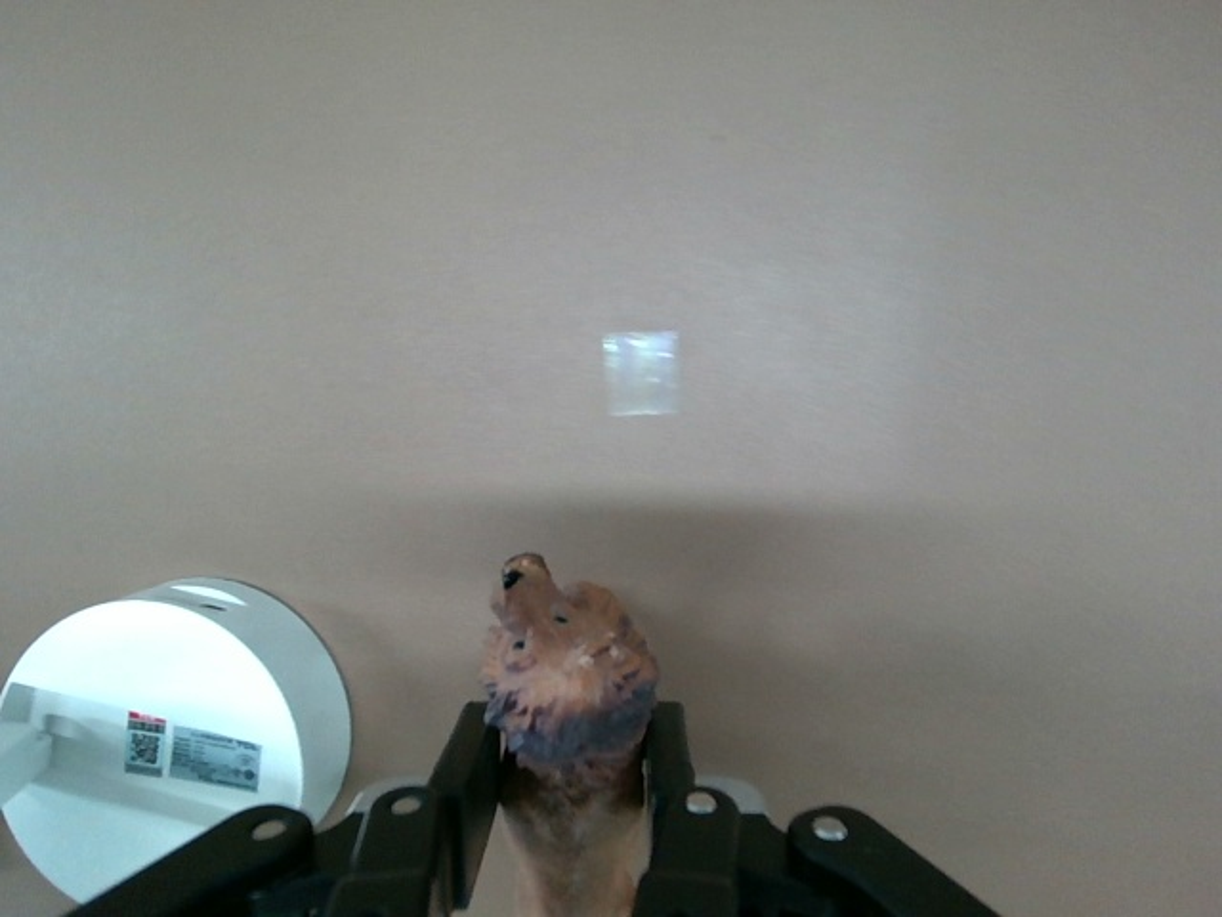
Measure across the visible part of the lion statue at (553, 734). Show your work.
Actual span ≈ 2.7 cm
Edge pixels: (501, 734), (644, 734)
Span in the image = 644 − 501 = 143 px
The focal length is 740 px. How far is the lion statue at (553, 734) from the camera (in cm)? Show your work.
Distance from the camera = focal length × actual span ÷ span in the image = 740 × 2.7 ÷ 143 = 14.0 cm
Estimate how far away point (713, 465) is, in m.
0.269
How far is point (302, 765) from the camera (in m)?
0.256
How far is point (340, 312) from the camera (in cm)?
27.9
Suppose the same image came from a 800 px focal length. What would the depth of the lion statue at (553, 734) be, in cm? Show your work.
Distance from the camera = focal length × actual span ÷ span in the image = 800 × 2.7 ÷ 143 = 15.1 cm
